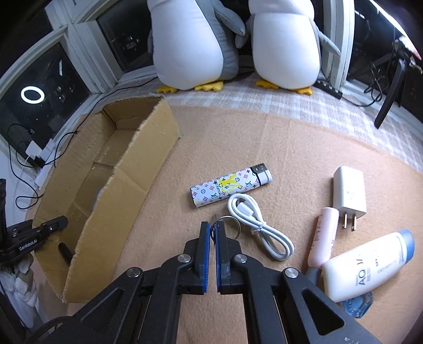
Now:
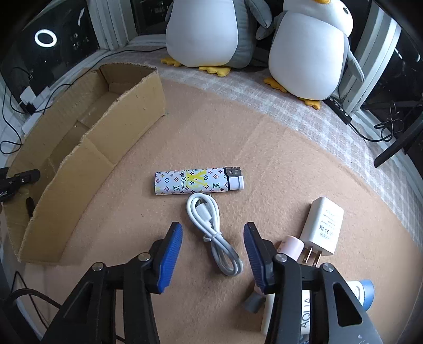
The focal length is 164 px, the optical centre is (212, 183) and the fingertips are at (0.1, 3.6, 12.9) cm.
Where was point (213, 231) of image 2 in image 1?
[258, 222]
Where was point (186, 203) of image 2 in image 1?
[227, 206]
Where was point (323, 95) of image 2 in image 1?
[311, 80]
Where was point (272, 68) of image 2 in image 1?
[259, 70]
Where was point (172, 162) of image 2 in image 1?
[201, 175]
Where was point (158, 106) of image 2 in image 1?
[173, 130]
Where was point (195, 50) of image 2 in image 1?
[187, 72]
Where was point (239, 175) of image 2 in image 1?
[265, 169]
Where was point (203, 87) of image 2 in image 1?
[205, 104]
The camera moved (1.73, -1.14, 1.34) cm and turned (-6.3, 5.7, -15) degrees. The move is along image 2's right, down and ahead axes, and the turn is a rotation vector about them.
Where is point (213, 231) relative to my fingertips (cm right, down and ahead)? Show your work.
Same point in image 1: (258, 222)
Lens distortion: too large to triangulate
Depth ~ 12.2 cm
Right of the camera = (x - centre x) * depth / focal length = (213 - 212) * 12.2 / 164 = 0.1 cm
Down from the camera = (y - centre y) * depth / focal length = (231 - 183) * 12.2 / 164 = 3.6 cm
Offset = (right, down, depth) - fingertips = (0.1, 3.6, 12.2) - (0.1, 3.6, 12.9) = (0.0, 0.0, -0.7) cm
Between the fingers? yes
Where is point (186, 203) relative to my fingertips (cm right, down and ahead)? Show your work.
Same point in image 1: (227, 206)
Lens distortion: small
Without the rotation = (227, 206) rotated by (6.3, -5.7, 15) degrees = (207, 189)
Disparity in x = 207 - 186 = 21 px
Pixels from centre = 207 - 212 = -5 px
Depth = (focal length * move right - pixels from centre * move ahead) / disparity = (164 * 1.73 - (-5) * 1.34) / 21 = (283.72 - (-6.7)) / 21 = 290.42 / 21 = 13.8 cm
Right of the camera = (x - centre x) * depth / focal length = (186 - 212) * 13.8 / 164 = -2.2 cm
Down from the camera = (y - centre y) * depth / focal length = (203 - 183) * 13.8 / 164 = 1.7 cm
Offset = (right, down, depth) - fingertips = (-2.2, 1.7, 13.8) - (0.1, 3.6, 12.9) = (-2.3, -1.9, 0.9) cm
Between the fingers? maybe
